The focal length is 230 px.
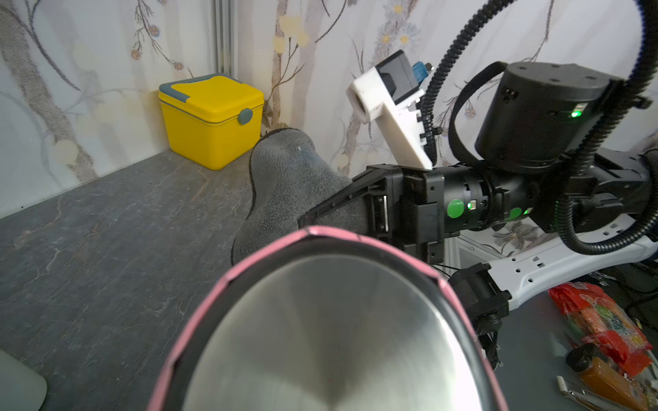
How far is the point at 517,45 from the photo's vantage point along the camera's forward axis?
0.462m

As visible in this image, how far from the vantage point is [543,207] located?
0.603 feet

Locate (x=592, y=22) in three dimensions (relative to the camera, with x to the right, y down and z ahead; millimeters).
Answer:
(467, -308, 414)

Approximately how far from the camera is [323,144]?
0.717 metres

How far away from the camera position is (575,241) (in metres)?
0.176

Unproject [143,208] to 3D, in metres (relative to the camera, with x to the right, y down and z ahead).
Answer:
(-0.381, 0.011, 0.456)

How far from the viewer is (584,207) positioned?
16.9cm

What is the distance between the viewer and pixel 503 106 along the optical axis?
0.529 feet

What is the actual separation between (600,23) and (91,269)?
0.945 metres

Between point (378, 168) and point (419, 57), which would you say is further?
point (419, 57)

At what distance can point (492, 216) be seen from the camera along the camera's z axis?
18.6 centimetres

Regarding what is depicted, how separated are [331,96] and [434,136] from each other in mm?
513

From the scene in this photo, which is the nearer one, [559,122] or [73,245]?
[559,122]

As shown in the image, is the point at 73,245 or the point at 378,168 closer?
the point at 378,168

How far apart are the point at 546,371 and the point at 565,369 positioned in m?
0.056

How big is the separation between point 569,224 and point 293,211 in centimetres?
20.8

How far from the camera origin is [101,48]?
1.419 feet

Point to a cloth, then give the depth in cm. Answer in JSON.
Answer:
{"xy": [285, 185], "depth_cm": 18.5}
